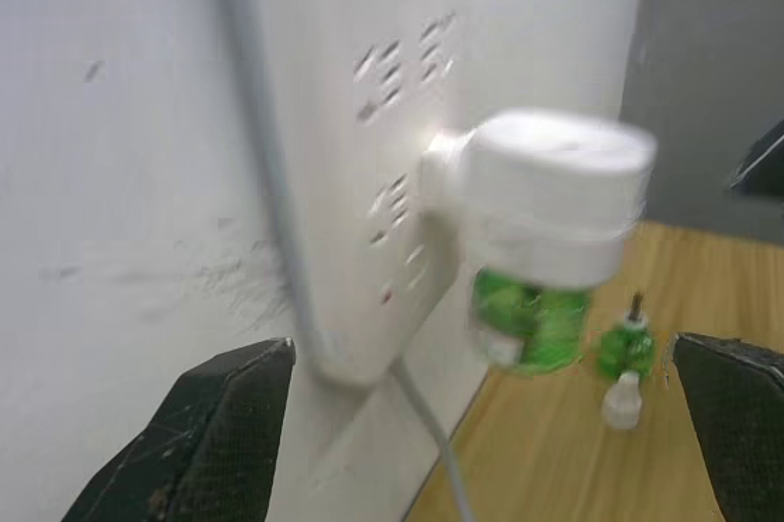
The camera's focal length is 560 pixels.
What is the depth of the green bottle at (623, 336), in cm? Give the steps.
Actual size ≈ 3.6 cm
Endpoints: (603, 336), (652, 336)
Apparent size = 652 - 603 = 49 px
Distance from the camera = focal length × actual size / apparent size = 560 × 3.6 / 49 = 41.1 cm
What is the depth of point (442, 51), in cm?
17.5
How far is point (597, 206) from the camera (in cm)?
14.8
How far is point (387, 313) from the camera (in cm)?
19.0
